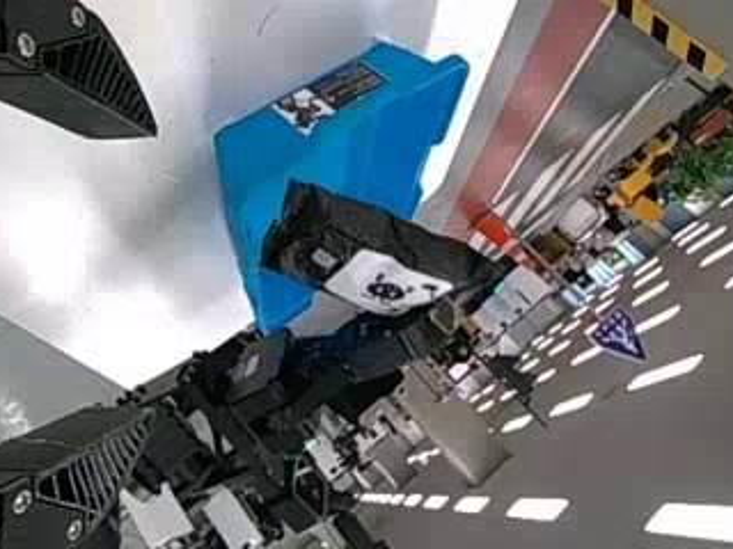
Depth to the spot at (65, 271), please.
(1) 71cm
(2) 38cm
(3) 132cm
(4) 20cm

(2)

Depth to the spot at (603, 133), please.
(1) 295cm
(2) 596cm

(2)

Depth to the spot at (502, 243), please.
(1) 497cm
(2) 863cm

(1)

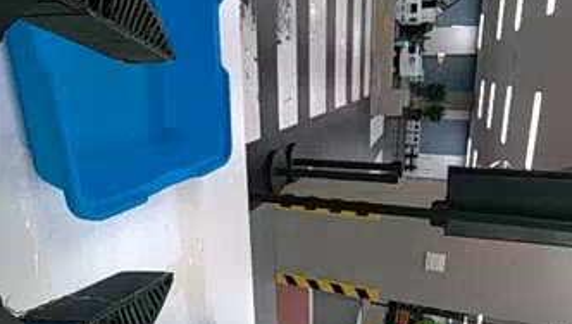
Depth to the spot at (16, 188), please.
(1) 151cm
(2) 15cm
(3) 32cm
(4) 70cm

(3)

Depth to the spot at (155, 221), please.
(1) 48cm
(2) 71cm
(3) 33cm

(1)

Depth to the spot at (541, 4), please.
(1) 1186cm
(2) 559cm

(2)

